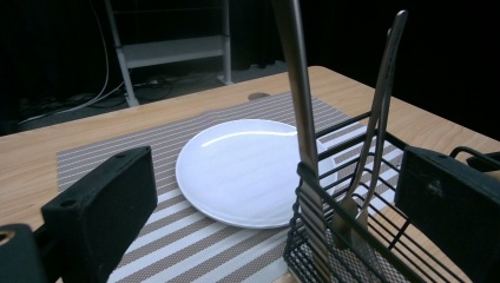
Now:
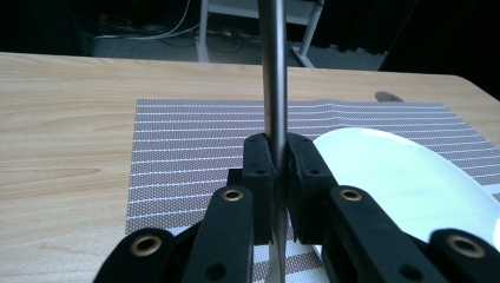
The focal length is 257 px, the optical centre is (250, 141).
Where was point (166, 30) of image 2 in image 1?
[94, 95]
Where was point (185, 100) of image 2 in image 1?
[96, 142]
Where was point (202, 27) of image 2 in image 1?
[127, 83]
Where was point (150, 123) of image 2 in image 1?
[69, 165]
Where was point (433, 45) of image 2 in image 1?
[321, 44]
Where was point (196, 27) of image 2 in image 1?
[122, 85]
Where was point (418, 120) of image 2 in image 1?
[279, 105]
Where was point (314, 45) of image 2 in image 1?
[236, 69]
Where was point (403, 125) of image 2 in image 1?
[268, 111]
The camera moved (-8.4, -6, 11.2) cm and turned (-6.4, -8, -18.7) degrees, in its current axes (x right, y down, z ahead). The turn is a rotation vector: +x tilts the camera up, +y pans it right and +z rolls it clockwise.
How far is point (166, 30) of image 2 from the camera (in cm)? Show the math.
In image 1: (94, 95)
Lens distortion: small
Without the rotation = (94, 95) rotated by (6.4, 8, 18.7) degrees = (161, 28)
Shift in x = 161 - 166 = -5 px, too small to triangulate
Depth: about 174.1 cm
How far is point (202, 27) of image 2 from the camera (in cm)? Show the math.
In image 1: (127, 83)
Lens distortion: small
Without the rotation = (127, 83) rotated by (6.4, 8, 18.7) degrees = (193, 25)
Shift in x = 193 - 202 = -9 px, too small to triangulate
Depth: about 156.0 cm
